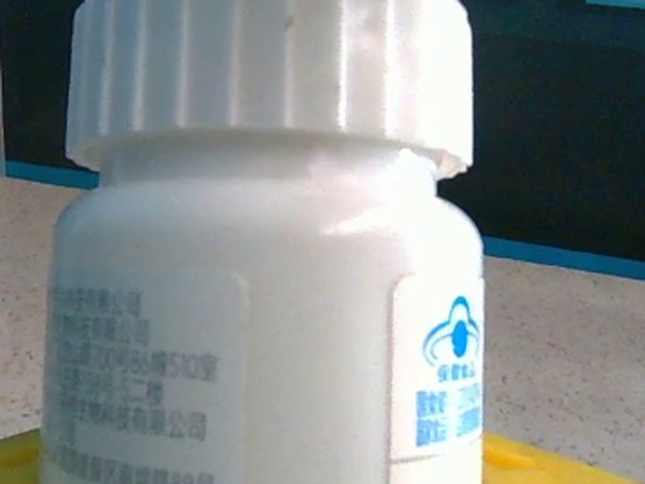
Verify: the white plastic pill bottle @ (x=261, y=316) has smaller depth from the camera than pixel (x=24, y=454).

yes

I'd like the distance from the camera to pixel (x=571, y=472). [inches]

3.2

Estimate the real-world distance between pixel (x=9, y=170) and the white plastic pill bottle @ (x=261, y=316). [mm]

713

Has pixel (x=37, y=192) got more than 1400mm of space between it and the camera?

no

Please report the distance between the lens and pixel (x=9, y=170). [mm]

687

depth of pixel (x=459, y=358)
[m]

0.061

